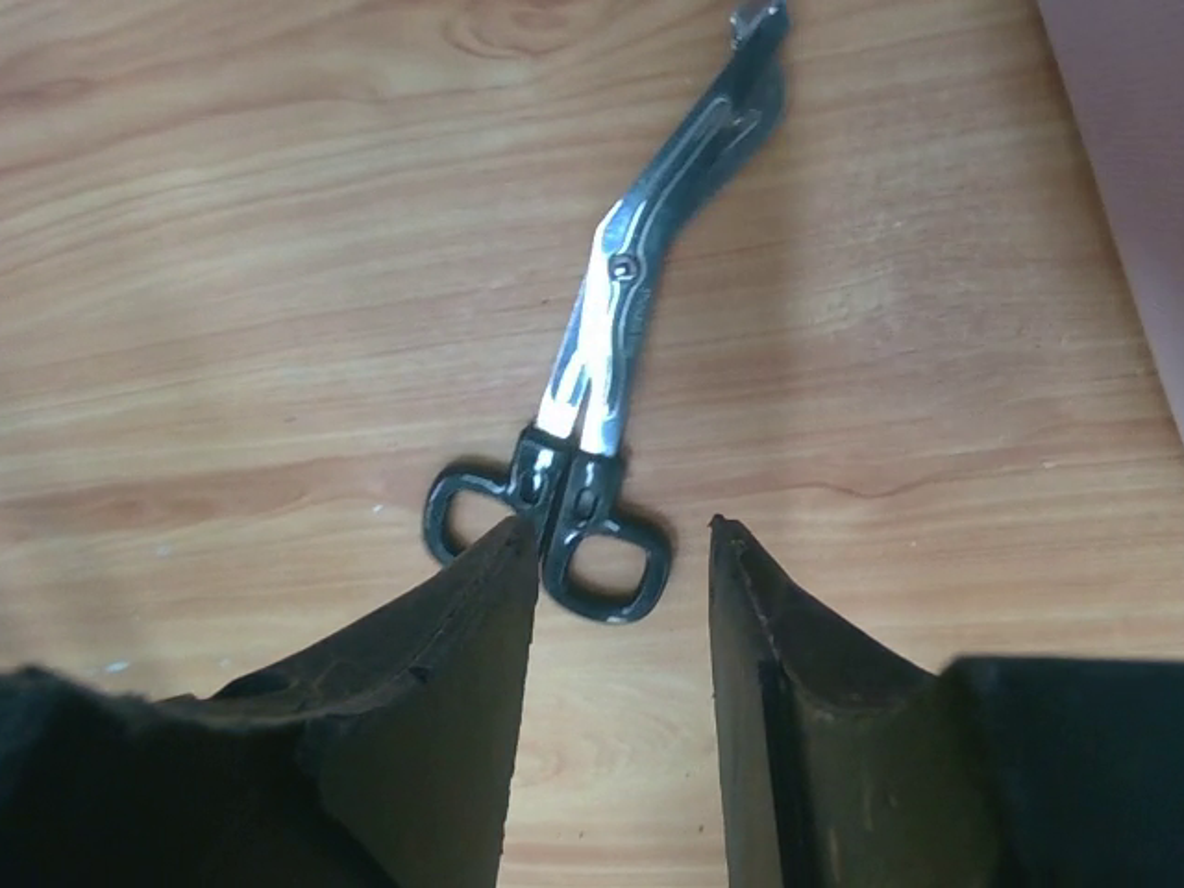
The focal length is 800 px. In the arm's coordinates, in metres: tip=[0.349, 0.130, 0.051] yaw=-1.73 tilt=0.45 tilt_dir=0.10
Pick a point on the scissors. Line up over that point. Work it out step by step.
Scissors: pixel (557, 485)
Going straight down, the gripper lands at: (641, 443)
Offset right in the picture ≈ -0.019 m
Offset up in the picture ≈ -0.011 m
Picture right, in the arm's axes = (cos(yaw), sin(yaw)) = (cos(-1.73), sin(-1.73)) = (-0.159, -0.987)
Picture up, in the arm's axes = (-sin(yaw), cos(yaw)) = (0.987, -0.159)
Move = offset right × picture right + offset up × picture up = -0.019 × (-0.159, -0.987) + (-0.011) × (0.987, -0.159) = (-0.008, 0.021) m
Goal = tip + move = (0.349, 0.130) + (-0.008, 0.021) = (0.341, 0.151) m
Distance to move = √((-0.008)² + 0.021²) = 0.022 m
Lined up to begin with (within 0.02 m)? 0.022 ≥ 0.02, so no
